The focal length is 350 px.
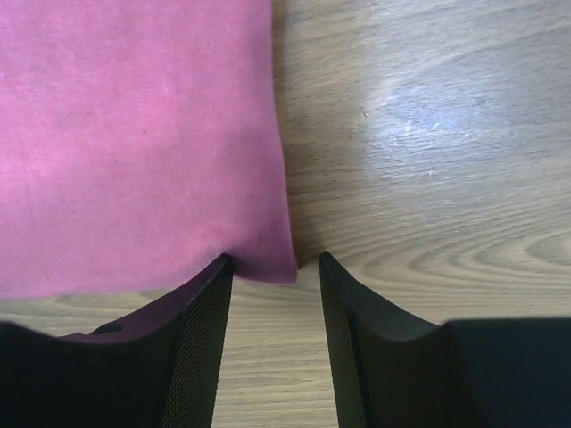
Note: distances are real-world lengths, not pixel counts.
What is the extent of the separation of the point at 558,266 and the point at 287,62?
0.137 metres

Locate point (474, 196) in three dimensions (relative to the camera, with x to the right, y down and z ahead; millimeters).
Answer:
(71, -8, 133)

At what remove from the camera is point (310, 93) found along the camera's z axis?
11.8cm

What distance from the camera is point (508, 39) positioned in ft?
0.348

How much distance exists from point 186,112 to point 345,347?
0.092m

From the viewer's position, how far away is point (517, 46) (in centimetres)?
10.7

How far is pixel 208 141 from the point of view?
0.129m

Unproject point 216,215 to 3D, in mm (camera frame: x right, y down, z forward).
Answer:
(-29, -1, 144)

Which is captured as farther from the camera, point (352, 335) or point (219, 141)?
point (219, 141)

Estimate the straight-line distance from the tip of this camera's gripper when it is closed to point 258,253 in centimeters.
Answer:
0.8

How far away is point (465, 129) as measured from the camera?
0.120 metres

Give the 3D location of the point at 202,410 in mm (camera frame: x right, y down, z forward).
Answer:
(-25, 57, 102)

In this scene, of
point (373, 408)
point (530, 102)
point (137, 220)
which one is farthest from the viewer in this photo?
point (137, 220)

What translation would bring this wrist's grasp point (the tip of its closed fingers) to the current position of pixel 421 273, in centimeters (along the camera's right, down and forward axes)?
(6.3, 0.5, 0.3)

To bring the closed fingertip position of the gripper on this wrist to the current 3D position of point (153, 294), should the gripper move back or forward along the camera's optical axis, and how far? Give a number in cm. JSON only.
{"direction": "forward", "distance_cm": 2.1}

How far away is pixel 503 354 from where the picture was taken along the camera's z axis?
0.032m

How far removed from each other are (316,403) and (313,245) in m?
0.113

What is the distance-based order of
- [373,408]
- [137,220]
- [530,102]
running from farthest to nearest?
[137,220], [530,102], [373,408]

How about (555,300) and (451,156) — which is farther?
(555,300)

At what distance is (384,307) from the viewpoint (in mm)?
90

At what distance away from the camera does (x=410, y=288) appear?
15.7cm

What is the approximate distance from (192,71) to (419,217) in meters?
0.099

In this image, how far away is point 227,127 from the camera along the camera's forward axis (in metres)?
0.125

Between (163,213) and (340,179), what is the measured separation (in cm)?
7.3

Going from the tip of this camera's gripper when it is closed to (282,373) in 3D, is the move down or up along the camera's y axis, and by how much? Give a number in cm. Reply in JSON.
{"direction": "down", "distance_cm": 6.7}

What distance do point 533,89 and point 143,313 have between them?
0.135 metres

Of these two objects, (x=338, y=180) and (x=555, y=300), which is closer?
(x=338, y=180)
